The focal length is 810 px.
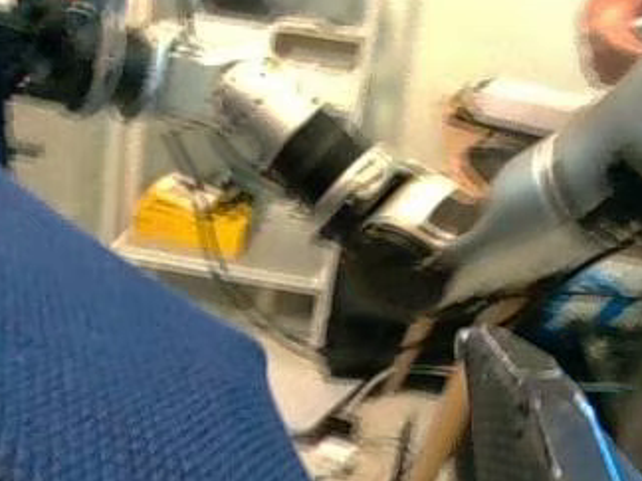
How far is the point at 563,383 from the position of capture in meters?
0.092

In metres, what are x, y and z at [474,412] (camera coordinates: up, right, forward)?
(-0.022, 0.019, 0.102)

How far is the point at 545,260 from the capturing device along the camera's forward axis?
0.428m

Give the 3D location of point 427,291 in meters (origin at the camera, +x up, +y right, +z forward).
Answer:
(-0.030, 0.061, 0.470)

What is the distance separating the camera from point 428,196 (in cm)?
47.0

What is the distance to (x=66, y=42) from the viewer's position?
1.516 feet

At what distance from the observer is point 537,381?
0.092m

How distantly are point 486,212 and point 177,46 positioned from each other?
0.731ft

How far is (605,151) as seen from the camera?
1.248 ft

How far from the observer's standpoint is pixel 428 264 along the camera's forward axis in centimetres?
46.1

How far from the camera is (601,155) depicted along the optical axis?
1.257 feet

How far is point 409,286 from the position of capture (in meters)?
0.473

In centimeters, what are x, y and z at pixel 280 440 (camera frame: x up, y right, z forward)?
(-2.2, -0.5, 8.9)
